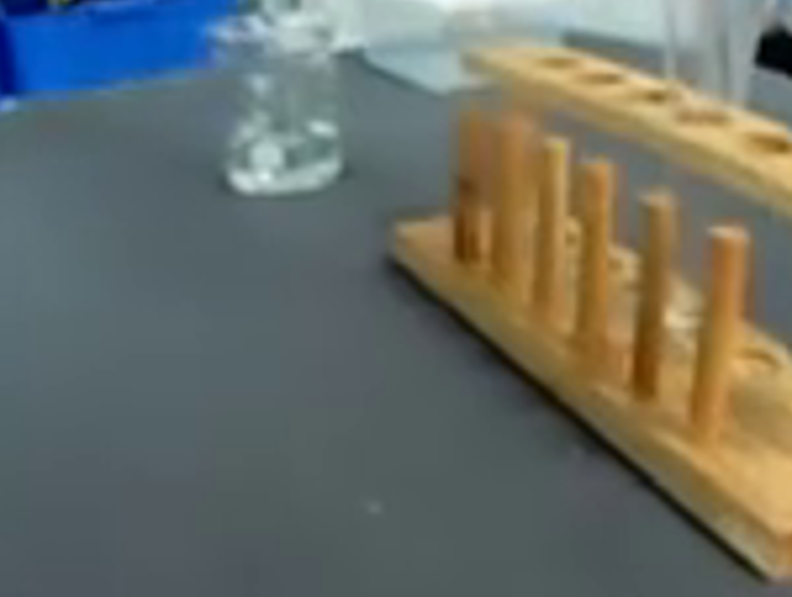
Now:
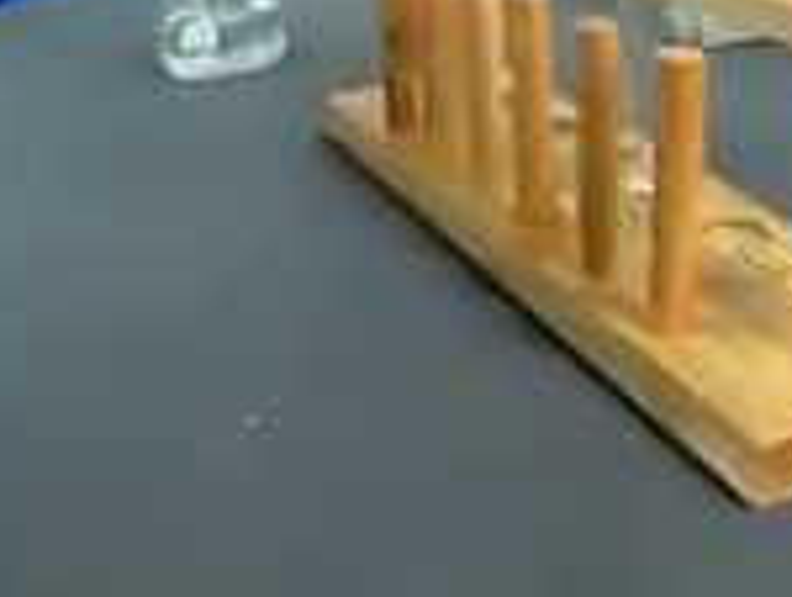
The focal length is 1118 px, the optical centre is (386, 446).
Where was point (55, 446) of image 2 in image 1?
[203, 520]
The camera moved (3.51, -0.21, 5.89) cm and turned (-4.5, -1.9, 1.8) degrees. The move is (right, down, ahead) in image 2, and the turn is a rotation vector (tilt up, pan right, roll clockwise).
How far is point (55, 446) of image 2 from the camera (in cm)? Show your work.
Match in image 1: (203, 520)
Lens distortion: too large to triangulate
Estimated depth ≈ 24.4 cm
